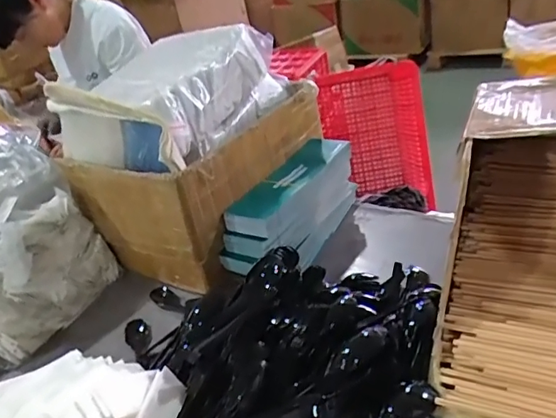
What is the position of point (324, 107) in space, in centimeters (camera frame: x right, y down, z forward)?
(18.1, -39.2, 193.5)

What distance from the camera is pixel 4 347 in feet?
2.357

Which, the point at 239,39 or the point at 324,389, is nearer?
the point at 324,389

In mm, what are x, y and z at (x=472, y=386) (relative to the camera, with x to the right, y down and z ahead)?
(194, 177, 501)

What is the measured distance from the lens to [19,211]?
78.5 cm

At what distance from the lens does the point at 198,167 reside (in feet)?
2.341

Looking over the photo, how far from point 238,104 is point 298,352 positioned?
46.9 cm

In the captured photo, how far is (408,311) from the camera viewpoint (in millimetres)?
654

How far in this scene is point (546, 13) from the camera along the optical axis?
7.193 ft

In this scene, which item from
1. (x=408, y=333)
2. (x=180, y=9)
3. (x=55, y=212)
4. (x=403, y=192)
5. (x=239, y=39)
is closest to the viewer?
(x=408, y=333)

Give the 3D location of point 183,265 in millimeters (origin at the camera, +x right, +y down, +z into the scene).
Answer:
(-149, 90, 791)

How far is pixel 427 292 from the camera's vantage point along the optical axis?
2.172 feet

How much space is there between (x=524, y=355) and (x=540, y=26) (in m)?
0.693

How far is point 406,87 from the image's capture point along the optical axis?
1703 millimetres

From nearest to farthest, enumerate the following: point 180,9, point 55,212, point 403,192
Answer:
point 55,212 < point 403,192 < point 180,9

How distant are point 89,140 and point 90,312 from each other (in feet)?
0.900

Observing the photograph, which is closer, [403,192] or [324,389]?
[324,389]

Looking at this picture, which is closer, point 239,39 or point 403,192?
point 239,39

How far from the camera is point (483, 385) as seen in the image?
0.498 metres

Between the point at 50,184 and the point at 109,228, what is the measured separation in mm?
115

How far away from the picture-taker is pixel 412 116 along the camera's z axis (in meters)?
1.773

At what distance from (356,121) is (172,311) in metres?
1.350

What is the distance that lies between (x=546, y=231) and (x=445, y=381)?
258 mm
